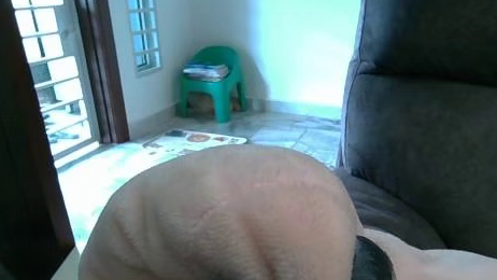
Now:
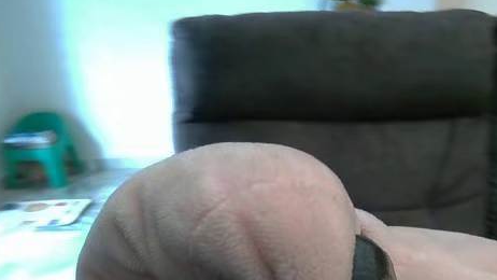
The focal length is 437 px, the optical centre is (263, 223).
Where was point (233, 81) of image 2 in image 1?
[436, 28]
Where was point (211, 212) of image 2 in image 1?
moved
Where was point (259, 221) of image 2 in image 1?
moved
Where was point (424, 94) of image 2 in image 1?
out of view
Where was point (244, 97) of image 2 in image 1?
[445, 50]
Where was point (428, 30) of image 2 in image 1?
out of view
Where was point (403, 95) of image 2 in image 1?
out of view
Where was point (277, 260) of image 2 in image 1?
moved
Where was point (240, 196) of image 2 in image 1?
moved
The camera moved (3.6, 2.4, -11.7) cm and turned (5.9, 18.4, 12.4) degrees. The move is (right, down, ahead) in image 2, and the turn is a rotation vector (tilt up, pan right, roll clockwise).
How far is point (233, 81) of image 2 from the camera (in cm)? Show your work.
Same point in image 1: (436, 28)
Lens distortion: small
Corrected for the turn = (436, 28) rotated by (-5.9, -18.4, -12.4) degrees = (249, 74)
Parallax in x = 249 - 233 = 16 px
Pixels from centre = 249 - 263 = -14 px
Depth = (focal length * move right - pixels from centre * move ahead) / parallax = (437 * 3.6 - (-14) * (-11.7)) / 16 = (1573.2 - 163.8) / 16 = 1409.4 / 16 = 88.1 cm
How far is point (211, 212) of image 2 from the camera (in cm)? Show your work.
Same point in image 1: it moved, so can't triangulate
Depth: about 6.7 cm
